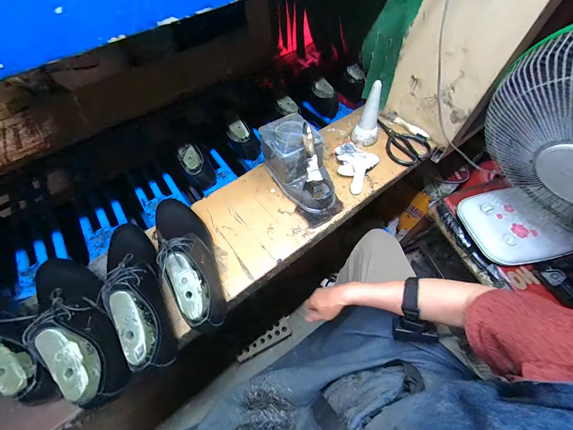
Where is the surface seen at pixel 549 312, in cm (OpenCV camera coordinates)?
(27.2, 10.1, 24.9)

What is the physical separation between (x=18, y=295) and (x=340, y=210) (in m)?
0.66

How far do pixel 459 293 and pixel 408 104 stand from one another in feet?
1.54

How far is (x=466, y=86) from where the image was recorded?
48.2cm

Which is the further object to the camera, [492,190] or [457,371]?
[492,190]

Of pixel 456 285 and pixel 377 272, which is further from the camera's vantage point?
pixel 377 272

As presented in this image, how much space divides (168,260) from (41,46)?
280 millimetres

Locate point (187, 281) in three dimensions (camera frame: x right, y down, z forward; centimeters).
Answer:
(-15.5, 10.4, 37.5)

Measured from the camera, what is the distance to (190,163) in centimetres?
55.6

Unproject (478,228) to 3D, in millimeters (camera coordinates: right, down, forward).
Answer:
(508, 36, 637)

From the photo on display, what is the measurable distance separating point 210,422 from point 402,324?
0.44m

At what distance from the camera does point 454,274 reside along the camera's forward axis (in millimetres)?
1176

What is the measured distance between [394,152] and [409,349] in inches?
17.05

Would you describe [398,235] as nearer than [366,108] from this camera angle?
No

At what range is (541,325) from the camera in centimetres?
23.2

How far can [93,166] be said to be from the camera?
26.17 inches

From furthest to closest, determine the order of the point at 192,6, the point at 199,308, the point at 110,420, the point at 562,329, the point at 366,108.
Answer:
the point at 110,420 → the point at 366,108 → the point at 199,308 → the point at 192,6 → the point at 562,329

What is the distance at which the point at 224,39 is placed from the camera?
3.488 ft

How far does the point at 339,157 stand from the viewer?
0.58 m

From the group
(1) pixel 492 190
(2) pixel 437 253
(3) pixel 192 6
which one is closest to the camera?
(3) pixel 192 6

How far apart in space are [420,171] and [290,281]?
70.1 cm

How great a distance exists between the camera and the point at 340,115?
2.422 ft

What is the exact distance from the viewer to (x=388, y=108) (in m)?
0.66
